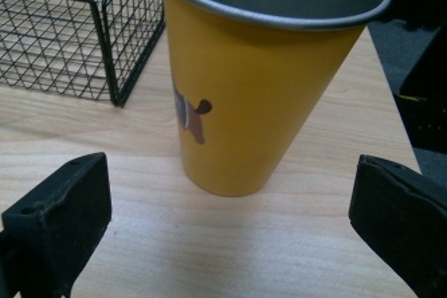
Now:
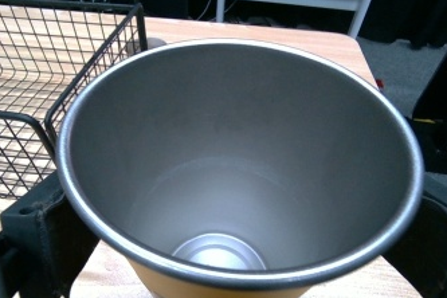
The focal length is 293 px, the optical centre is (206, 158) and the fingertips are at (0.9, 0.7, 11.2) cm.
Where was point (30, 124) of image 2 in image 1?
[90, 4]
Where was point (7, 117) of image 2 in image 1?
out of view
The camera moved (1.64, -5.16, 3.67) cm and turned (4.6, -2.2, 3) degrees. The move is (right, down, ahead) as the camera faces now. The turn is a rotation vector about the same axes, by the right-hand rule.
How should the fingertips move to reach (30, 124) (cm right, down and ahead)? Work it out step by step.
Same point in image 1: (90, 4)
Lens distortion: small
Corrected for the turn = (90, 4) rotated by (-4.6, 2.2, -3) degrees = (100, 40)
Parallax in y = 40 - 124 = -84 px
Pixels from centre = 40 - 158 = -118 px
Depth = (focal length · move down - pixels from centre · move ahead) / parallax = (293 · (-5.16) - (-118) · 3.67) / (-84) = (-1511.88 - (-433.06)) / (-84) = -1078.82 / (-84) = 12.8 cm
Right of the camera = (x - centre x) · depth / focal length = (30 - 206) · 12.8 / 293 = -7.7 cm
Down from the camera = (y - centre y) · depth / focal length = (124 - 158) · 12.8 / 293 = -1.5 cm
From the fingertips = (right, down, depth) - fingertips = (-7.7, -1.5, 12.8) - (0.9, 0.7, 11.2) = (-8.6, -2.2, 1.6) cm
Between the fingers? no
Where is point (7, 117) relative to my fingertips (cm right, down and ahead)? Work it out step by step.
Same point in image 1: out of view, so can't triangulate
Estimated depth ≈ 12.5 cm
Right of the camera = (x - centre x) · depth / focal length = (7 - 206) · 12.5 / 293 = -8.5 cm
Down from the camera = (y - centre y) · depth / focal length = (117 - 158) · 12.5 / 293 = -1.7 cm
From the fingertips = (right, down, depth) - fingertips = (-8.5, -1.7, 12.5) - (0.9, 0.7, 11.2) = (-9.4, -2.4, 1.3) cm
Between the fingers? no
